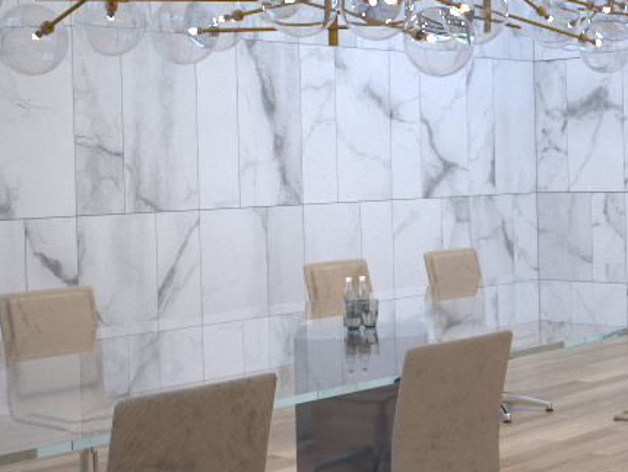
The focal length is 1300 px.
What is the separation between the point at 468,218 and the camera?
37.8ft

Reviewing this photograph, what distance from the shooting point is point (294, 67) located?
10071 millimetres

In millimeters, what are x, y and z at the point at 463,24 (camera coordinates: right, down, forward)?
(575, -818, 4951)

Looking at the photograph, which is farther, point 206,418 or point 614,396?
point 614,396

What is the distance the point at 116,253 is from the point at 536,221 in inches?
185

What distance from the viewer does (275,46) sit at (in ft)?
32.6

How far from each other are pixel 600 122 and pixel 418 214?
2.00 m

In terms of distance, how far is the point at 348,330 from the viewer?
5535 millimetres

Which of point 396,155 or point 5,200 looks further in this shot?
point 396,155

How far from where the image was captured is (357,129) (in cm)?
1054

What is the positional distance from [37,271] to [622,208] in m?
5.39

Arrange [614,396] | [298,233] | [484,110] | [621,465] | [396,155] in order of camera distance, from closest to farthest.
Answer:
[621,465], [614,396], [298,233], [396,155], [484,110]

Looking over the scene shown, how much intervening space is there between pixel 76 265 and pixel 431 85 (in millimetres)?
3768

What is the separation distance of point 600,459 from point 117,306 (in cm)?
378

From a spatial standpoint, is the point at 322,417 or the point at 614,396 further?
the point at 614,396

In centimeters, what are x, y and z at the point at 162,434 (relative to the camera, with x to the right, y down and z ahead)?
(-36, 48, 323)

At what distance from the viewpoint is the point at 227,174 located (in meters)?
9.65

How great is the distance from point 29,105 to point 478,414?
17.1ft

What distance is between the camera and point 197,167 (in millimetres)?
9474

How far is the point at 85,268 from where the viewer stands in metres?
8.86

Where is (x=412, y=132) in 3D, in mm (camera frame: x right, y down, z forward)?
(836, -882, 10995)

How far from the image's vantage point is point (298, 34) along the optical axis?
15.7 ft

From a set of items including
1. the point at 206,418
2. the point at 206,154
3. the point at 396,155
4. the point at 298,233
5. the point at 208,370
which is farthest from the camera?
the point at 396,155
